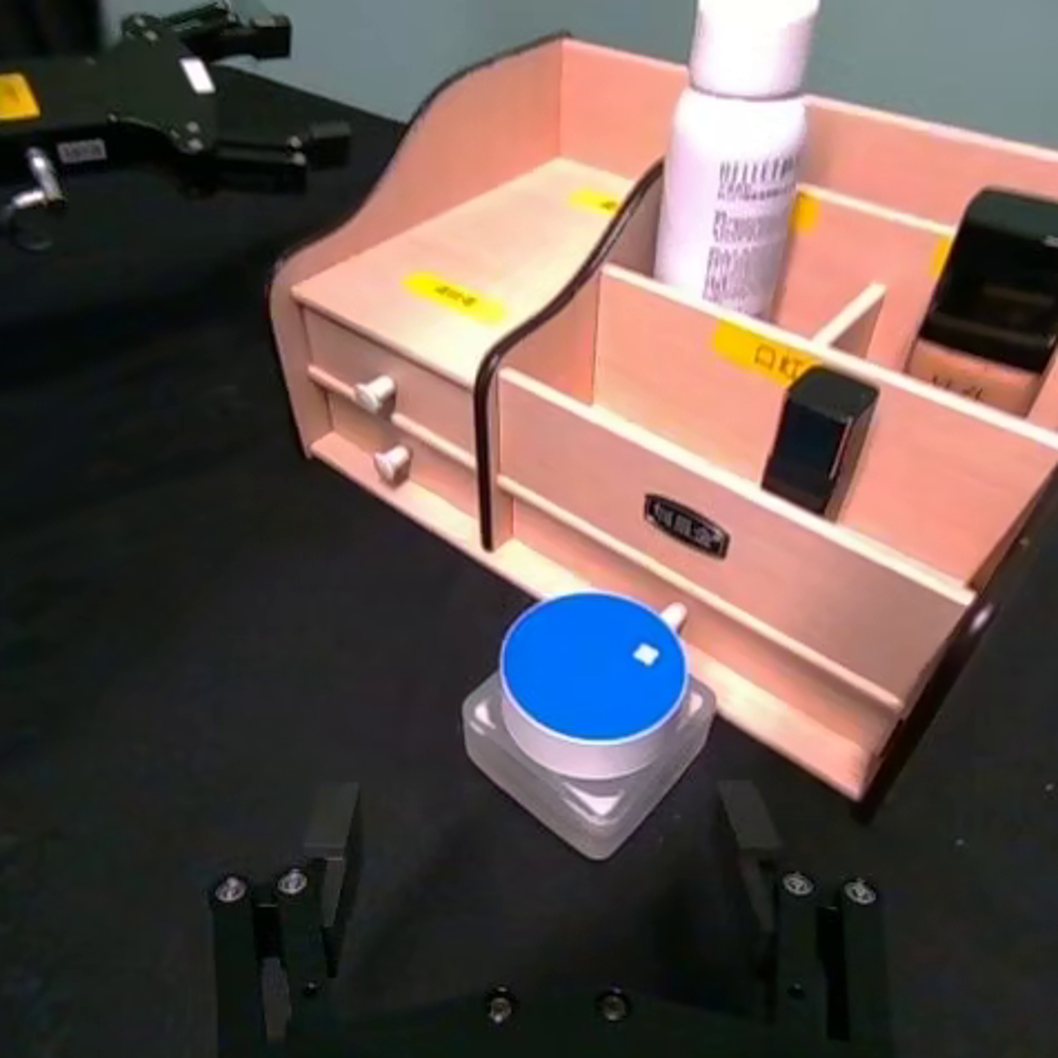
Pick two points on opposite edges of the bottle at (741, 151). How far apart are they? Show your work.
True size ≈ 4.0 cm
Endpoints: (671, 140), (799, 160)
Size in pixels = sqrt((799 - 671)^2 + (160 - 140)^2) = 130 px
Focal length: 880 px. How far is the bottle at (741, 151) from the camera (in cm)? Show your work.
Distance = focal length * true size / size in pixels = 880 * 4.0 / 130 = 27.1 cm
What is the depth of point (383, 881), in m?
0.26
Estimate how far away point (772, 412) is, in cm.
29.5
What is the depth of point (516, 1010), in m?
0.10
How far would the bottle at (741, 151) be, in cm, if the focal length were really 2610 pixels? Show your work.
Distance = focal length * true size / size in pixels = 2610 * 4.0 / 130 = 80.3 cm
